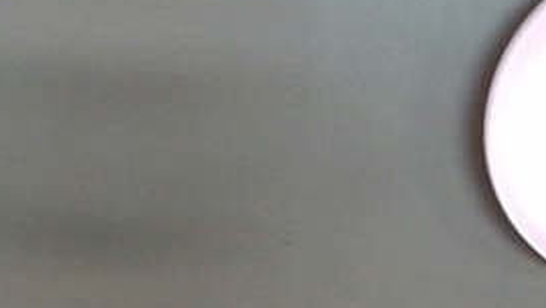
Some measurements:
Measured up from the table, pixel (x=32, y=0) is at 0cm.
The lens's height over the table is 49cm.
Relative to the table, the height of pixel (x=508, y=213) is 2cm.
